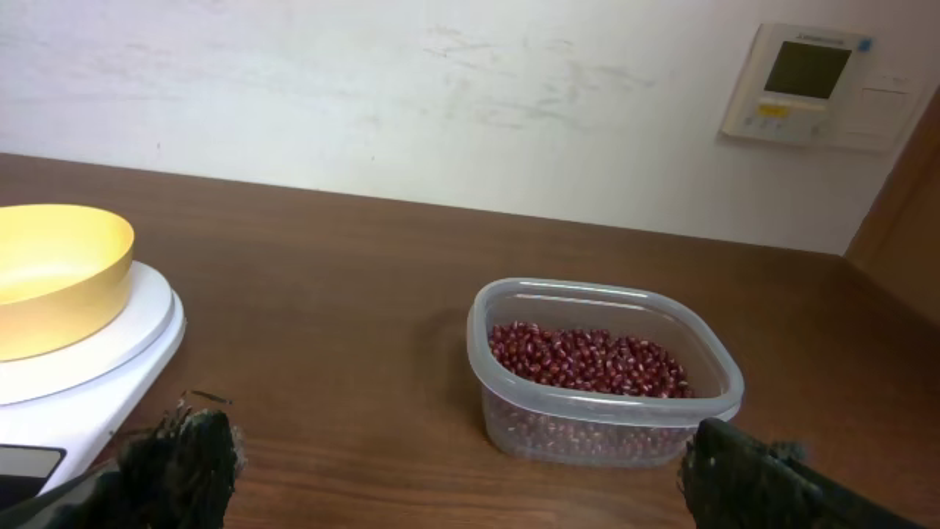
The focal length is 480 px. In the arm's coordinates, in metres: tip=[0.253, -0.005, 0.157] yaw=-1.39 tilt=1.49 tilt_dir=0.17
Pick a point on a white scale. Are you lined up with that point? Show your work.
White scale: at (74, 388)
Going straight down, the gripper lands: below the picture
Offset right in the picture ≈ -0.206 m
Offset up in the picture ≈ 0.130 m
Picture right, in the arm's axes = (cos(yaw), sin(yaw)) = (cos(-1.39), sin(-1.39)) = (0.180, -0.984)
Picture up, in the arm's axes = (-sin(yaw), cos(yaw)) = (0.984, 0.180)
Move = offset right * picture right + offset up * picture up = -0.206 * (0.180, -0.984) + 0.130 * (0.984, 0.180) = (0.091, 0.226) m
Goal = tip + move = (0.253, -0.005) + (0.091, 0.226) = (0.344, 0.221) m
Distance to move = sqrt(0.091^2 + 0.226^2) = 0.244 m
Lined up (within 0.02 m)? 0.244 >= 0.02, so no
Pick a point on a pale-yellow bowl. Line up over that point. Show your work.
Pale-yellow bowl: at (66, 243)
Going straight down, the gripper lands: below the picture
Offset right in the picture ≈ -0.264 m
Offset up in the picture ≈ 0.221 m
Picture right, in the arm's axes = (cos(yaw), sin(yaw)) = (cos(-1.39), sin(-1.39)) = (0.180, -0.984)
Picture up, in the arm's axes = (-sin(yaw), cos(yaw)) = (0.984, 0.180)
Move = offset right * picture right + offset up * picture up = -0.264 * (0.180, -0.984) + 0.221 * (0.984, 0.180) = (0.170, 0.300) m
Goal = tip + move = (0.253, -0.005) + (0.170, 0.300) = (0.423, 0.295) m
Distance to move = sqrt(0.170^2 + 0.300^2) = 0.345 m
Lined up before moving (within 0.02 m)? 0.345 >= 0.02, so no
